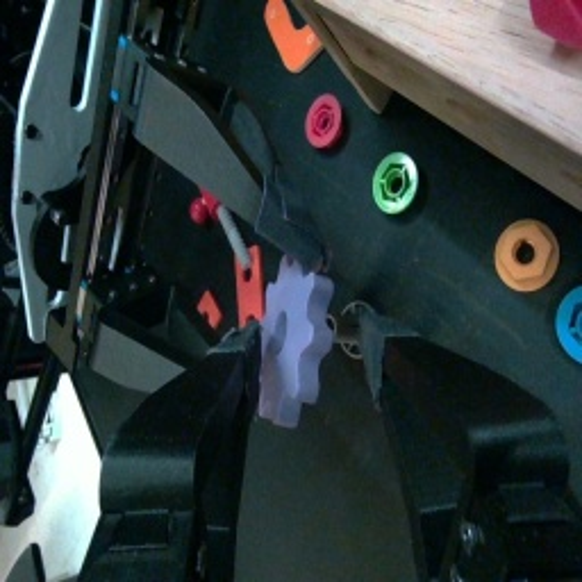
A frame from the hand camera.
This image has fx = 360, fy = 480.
What distance separates pixel (301,164) from the camera in centimeters?

31.1 cm

Find the depth of the orange gear at (528,251). Answer in centimeters.

21.2 cm

please estimate depth for pixel (483,346)
Answer in centimeters.

22.3 cm

What's the camera's distance to pixel (321,558) in centimeters?

27.6 cm

In this picture, how far from the camera is pixel (326,467) in centimeters?

27.9 cm

Range to pixel (303,78) in centimeters?

31.5 cm

How far from the camera would you say pixel (433,180) is in centimeters?

24.7 cm

Any idea how far the orange gear at (528,251) is from pixel (433,180) in centimeters?

6.9 cm

